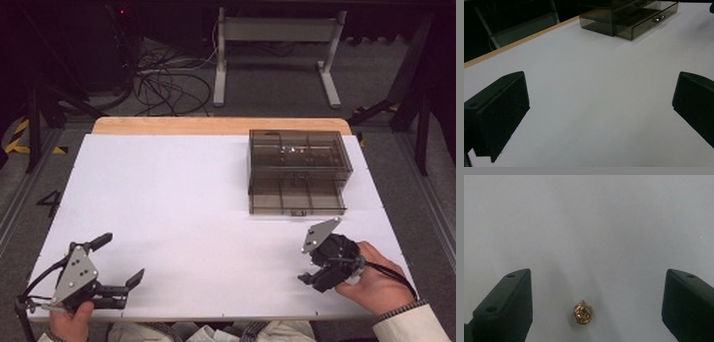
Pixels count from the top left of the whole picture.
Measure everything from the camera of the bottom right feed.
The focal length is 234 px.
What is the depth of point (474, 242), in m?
0.142
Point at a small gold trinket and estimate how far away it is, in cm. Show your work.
Position in the image: (582, 313)
Edge pixels: (575, 306), (590, 320)
Size in the image = sqrt((590 - 575)^2 + (320 - 306)^2) = 21 px
Actual size ≈ 1.2 cm
Distance from the camera = focal length * actual size / size in the image = 234 * 1.2 / 21 = 13.4 cm
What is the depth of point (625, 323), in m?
0.143
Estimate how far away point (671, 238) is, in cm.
15.1
